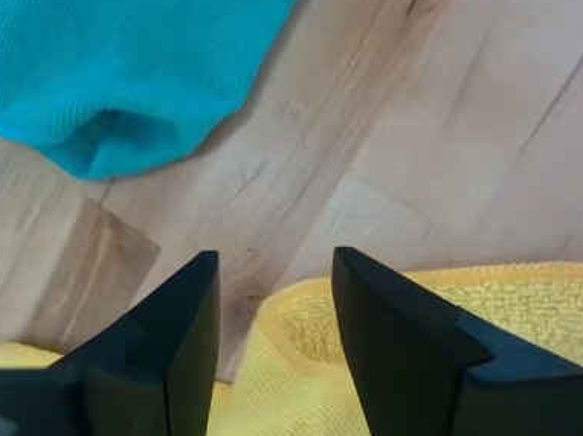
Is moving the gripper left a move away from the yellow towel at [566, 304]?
yep
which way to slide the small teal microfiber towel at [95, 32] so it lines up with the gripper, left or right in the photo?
right
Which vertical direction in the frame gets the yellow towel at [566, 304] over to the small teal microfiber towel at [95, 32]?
up
